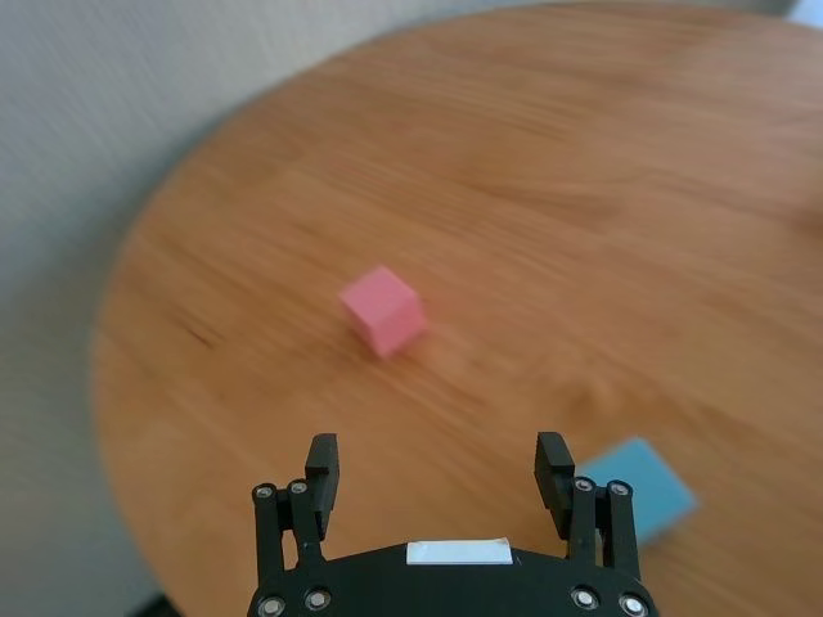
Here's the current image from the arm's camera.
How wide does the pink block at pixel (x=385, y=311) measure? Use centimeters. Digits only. 3
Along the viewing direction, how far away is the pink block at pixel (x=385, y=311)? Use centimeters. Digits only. 26
